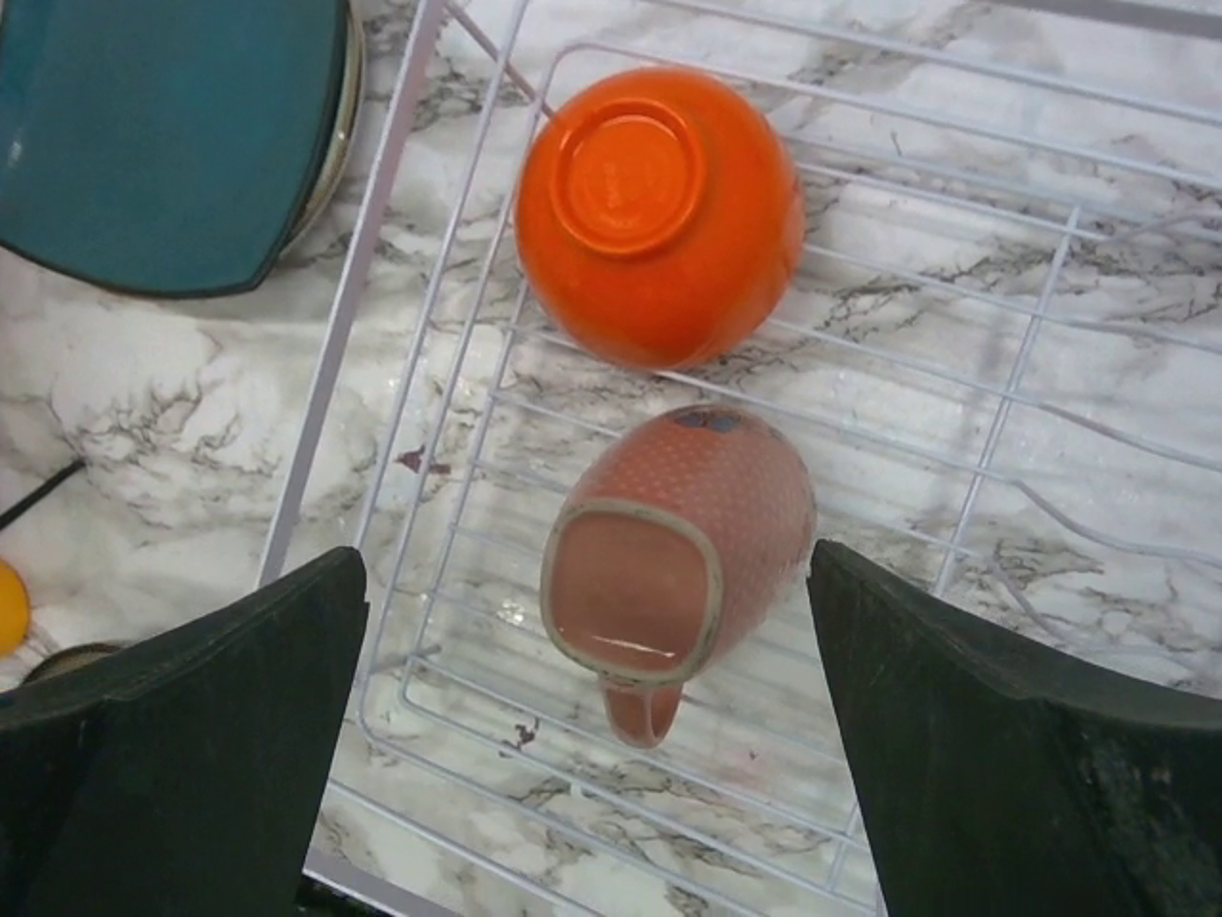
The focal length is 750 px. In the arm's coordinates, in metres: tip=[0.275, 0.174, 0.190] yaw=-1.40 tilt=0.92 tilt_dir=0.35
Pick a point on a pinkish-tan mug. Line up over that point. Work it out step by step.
Pinkish-tan mug: pixel (676, 539)
Spot straight below the gripper: (632, 543)
Error right in the image: about 0.012 m
Error up in the image: about 0.001 m
Image right, in the arm's axes = (cos(yaw), sin(yaw)) = (cos(-1.40), sin(-1.40)) = (0.170, -0.985)
Image up, in the arm's axes = (-sin(yaw), cos(yaw)) = (0.985, 0.170)
Move = error right * image right + error up * image up = 0.012 * (0.170, -0.985) + 0.001 * (0.985, 0.170) = (0.003, -0.012) m
New position = tip + move = (0.275, 0.174) + (0.003, -0.012) = (0.278, 0.162) m
Distance to move = sqrt(0.003^2 + (-0.012)^2) = 0.012 m
Lined up to begin with (within 0.02 m)? 0.012 < 0.02, so yes
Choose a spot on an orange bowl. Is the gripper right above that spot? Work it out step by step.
Orange bowl: pixel (659, 191)
Spot straight below the gripper: (632, 543)
Error right in the image: about 0.001 m
Error up in the image: about 0.107 m
Image right, in the arm's axes = (cos(yaw), sin(yaw)) = (cos(-1.40), sin(-1.40)) = (0.170, -0.985)
Image up, in the arm's axes = (-sin(yaw), cos(yaw)) = (0.985, 0.170)
Move = error right * image right + error up * image up = 0.001 * (0.170, -0.985) + 0.107 * (0.985, 0.170) = (0.106, 0.017) m
New position = tip + move = (0.275, 0.174) + (0.106, 0.017) = (0.381, 0.191) m
Distance to move = sqrt(0.106^2 + 0.017^2) = 0.107 m
Lined up (within 0.02 m)? 0.107 >= 0.02, so no
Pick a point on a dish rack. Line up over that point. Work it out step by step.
Dish rack: pixel (1016, 214)
Spot straight below the gripper: (632, 543)
Error right in the image: about 0.123 m
Error up in the image: about 0.112 m
Image right, in the arm's axes = (cos(yaw), sin(yaw)) = (cos(-1.40), sin(-1.40)) = (0.170, -0.985)
Image up, in the arm's axes = (-sin(yaw), cos(yaw)) = (0.985, 0.170)
Move = error right * image right + error up * image up = 0.123 * (0.170, -0.985) + 0.112 * (0.985, 0.170) = (0.131, -0.102) m
New position = tip + move = (0.275, 0.174) + (0.131, -0.102) = (0.406, 0.072) m
Distance to move = sqrt(0.131^2 + (-0.102)^2) = 0.166 m
Lined up to begin with (within 0.02 m)? 0.166 >= 0.02, so no
